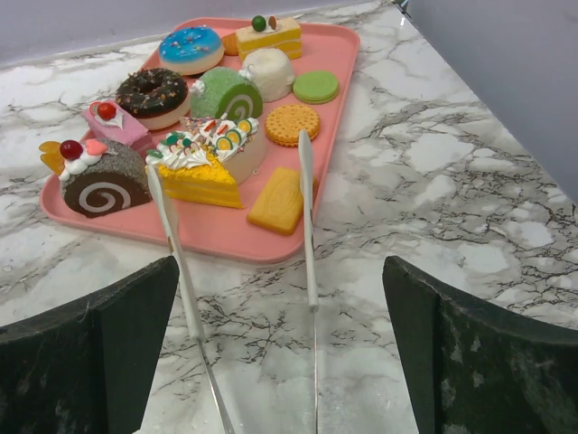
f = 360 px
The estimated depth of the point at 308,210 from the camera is 236 mm.
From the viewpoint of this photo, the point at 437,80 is 356 mm away.
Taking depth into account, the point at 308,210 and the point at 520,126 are 246 mm apart.
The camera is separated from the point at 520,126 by 336 mm.
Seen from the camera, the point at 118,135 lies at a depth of 280 mm.
